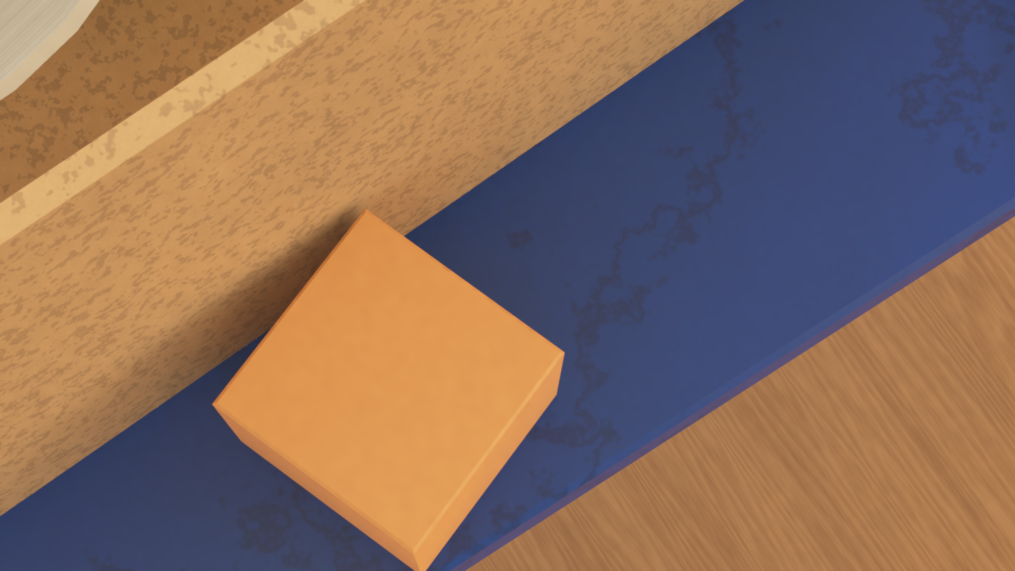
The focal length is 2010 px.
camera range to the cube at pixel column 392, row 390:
46.0 cm
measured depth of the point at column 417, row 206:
51.1 cm
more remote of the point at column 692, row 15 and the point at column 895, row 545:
the point at column 895, row 545
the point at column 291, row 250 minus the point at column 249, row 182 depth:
6.3 cm
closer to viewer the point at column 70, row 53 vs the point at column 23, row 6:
the point at column 23, row 6
